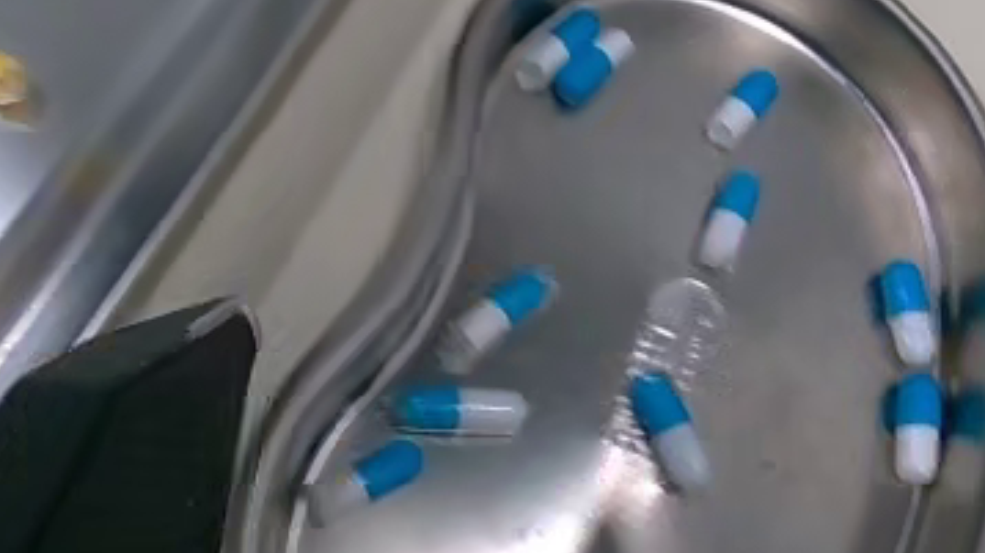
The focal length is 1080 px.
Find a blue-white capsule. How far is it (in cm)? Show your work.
Position in the image: (735, 196)
Endpoints: (710, 267), (747, 172)
Span in pixels = √((747 − 710)² + (267 − 172)²) = 102 px
Actual span ≈ 2.2 cm
Distance from the camera = focal length × actual span ÷ span in pixels = 1080 × 2.2 ÷ 102 = 23.3 cm
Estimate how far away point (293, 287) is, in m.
0.19
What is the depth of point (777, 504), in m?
0.20
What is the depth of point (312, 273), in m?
0.20
